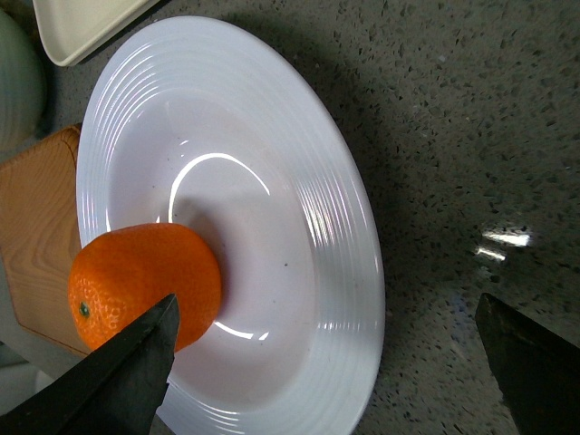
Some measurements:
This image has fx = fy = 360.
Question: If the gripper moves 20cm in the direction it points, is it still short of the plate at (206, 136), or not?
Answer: No

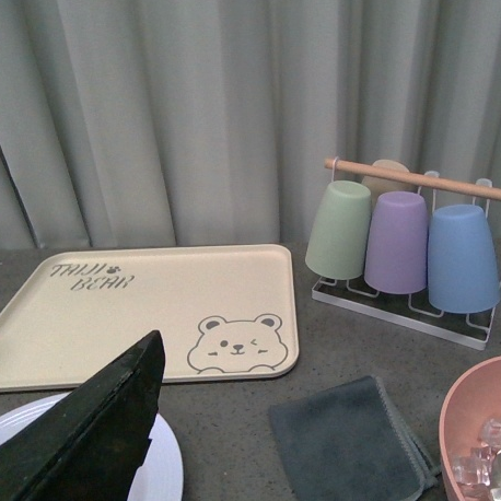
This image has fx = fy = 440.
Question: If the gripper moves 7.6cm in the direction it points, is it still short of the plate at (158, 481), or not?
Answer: Yes

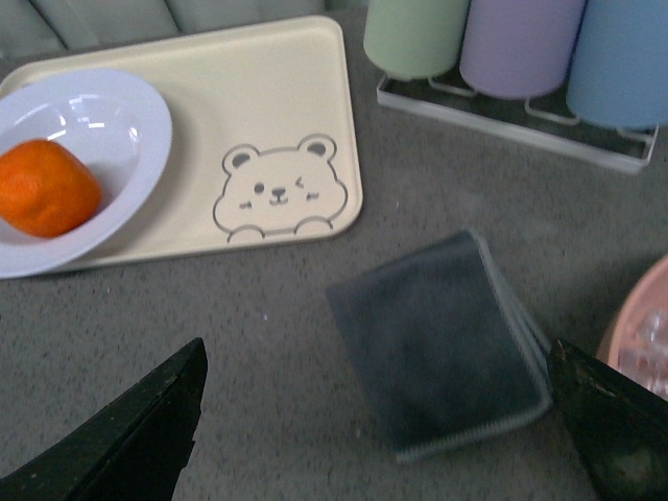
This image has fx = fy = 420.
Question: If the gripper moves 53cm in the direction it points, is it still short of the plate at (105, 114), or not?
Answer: No

